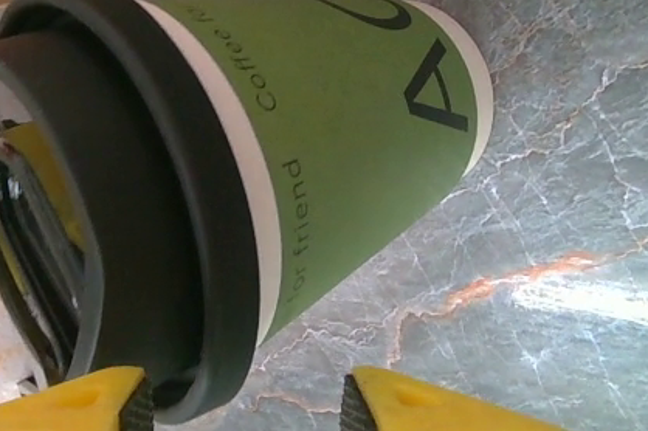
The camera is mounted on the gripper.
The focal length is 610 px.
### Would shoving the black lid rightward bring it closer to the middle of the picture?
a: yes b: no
a

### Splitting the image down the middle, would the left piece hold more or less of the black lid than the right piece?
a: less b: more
b

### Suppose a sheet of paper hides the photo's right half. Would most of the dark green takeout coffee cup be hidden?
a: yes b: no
b

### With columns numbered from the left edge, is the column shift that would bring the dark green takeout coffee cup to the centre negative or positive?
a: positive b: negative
a

